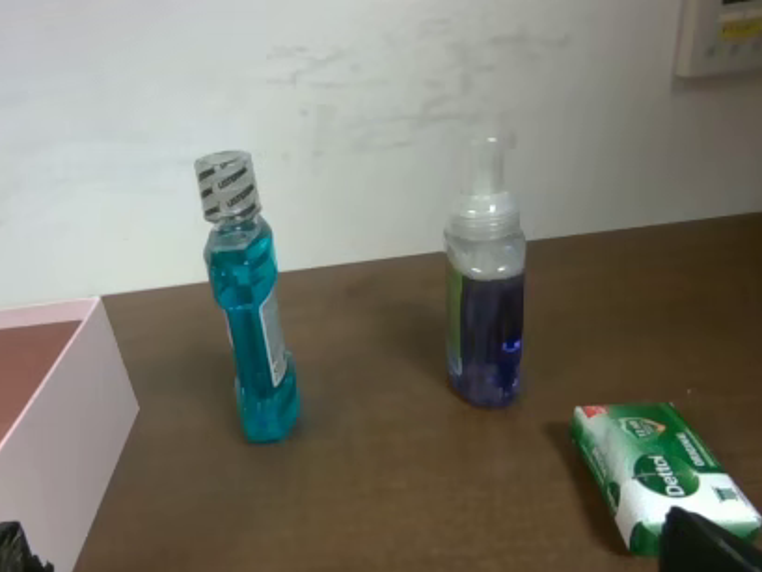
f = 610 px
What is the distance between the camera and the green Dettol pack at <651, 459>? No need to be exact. 11 inches
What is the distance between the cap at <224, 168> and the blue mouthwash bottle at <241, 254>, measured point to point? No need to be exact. 2 inches
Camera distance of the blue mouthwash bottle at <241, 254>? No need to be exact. 13 inches
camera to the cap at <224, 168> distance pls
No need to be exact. 13 inches
